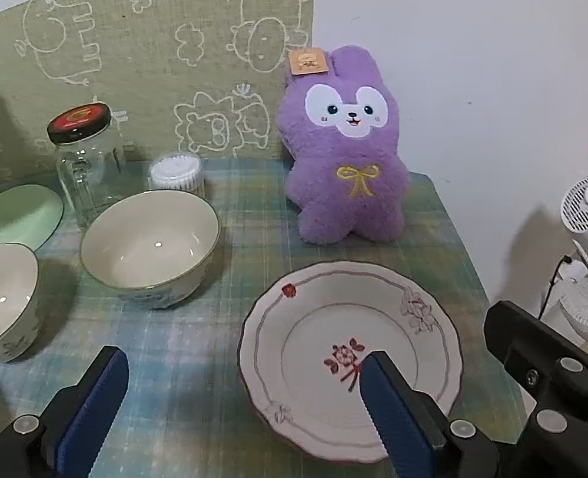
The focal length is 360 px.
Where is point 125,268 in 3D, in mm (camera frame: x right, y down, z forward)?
(-156, 27, 311)

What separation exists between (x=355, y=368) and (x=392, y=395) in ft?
0.645

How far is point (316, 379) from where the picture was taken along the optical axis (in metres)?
0.268

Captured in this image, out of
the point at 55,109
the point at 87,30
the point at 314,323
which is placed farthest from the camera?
the point at 55,109

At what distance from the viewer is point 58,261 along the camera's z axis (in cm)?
34.8

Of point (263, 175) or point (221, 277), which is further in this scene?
point (263, 175)

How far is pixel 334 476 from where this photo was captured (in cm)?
21.6

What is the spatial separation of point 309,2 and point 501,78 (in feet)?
0.929

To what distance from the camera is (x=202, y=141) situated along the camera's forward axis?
0.466m

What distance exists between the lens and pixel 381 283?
12.39 inches

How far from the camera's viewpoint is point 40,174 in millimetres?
459

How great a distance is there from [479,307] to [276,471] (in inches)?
9.80

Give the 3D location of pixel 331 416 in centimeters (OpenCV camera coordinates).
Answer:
(3.1, 13.0, 24.6)

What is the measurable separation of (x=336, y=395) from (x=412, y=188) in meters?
0.311

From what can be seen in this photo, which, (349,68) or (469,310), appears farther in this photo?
(349,68)

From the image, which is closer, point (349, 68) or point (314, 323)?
point (314, 323)

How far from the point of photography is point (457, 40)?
15.04 inches

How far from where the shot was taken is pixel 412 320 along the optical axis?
296mm

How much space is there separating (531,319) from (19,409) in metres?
0.354

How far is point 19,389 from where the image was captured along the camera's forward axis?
23.3 cm

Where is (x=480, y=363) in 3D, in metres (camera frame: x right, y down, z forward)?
(0.174, 0.109, 0.286)

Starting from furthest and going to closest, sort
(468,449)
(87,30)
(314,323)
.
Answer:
(87,30) > (314,323) > (468,449)

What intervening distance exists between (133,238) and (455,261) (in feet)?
1.116
